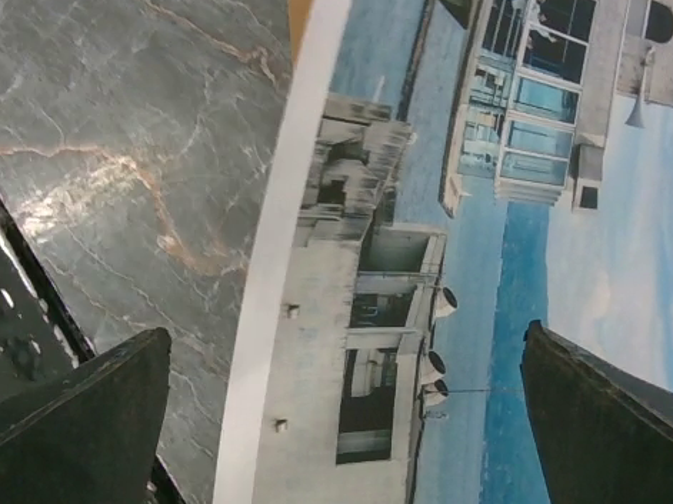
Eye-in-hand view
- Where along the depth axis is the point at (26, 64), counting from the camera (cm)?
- approx. 23.1 cm
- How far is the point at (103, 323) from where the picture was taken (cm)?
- approx. 22.8 cm
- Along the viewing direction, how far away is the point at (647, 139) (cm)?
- approx. 27.6 cm
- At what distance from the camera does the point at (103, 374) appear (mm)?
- approx. 109 mm
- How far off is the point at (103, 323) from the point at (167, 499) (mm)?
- approx. 69 mm
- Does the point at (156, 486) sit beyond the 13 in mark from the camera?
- no
